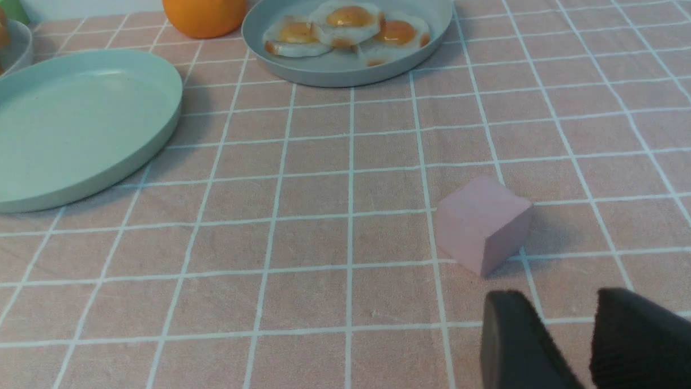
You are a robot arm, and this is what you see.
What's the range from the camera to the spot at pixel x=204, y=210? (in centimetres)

33.7 centimetres

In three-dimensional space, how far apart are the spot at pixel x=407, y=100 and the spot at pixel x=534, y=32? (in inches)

5.8 inches

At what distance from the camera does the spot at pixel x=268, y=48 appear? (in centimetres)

46.5 centimetres

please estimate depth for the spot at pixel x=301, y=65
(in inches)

17.8 inches

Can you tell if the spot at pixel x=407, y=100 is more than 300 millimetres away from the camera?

yep

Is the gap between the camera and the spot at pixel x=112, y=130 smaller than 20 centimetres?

nope

